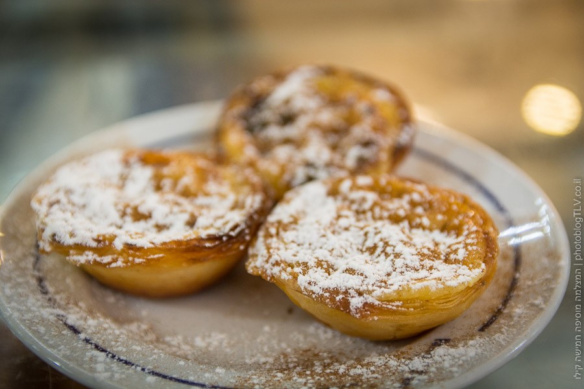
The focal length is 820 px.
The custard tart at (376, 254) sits 9.7 inches from the camera.
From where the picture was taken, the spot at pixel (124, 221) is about 10.3 inches away.
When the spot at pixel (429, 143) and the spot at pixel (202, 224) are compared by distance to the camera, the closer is the spot at pixel (202, 224).
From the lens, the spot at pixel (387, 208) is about 10.4 inches away.
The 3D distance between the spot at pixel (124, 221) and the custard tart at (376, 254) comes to 3.2 inches.
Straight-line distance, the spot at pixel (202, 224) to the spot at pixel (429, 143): 4.3 inches.
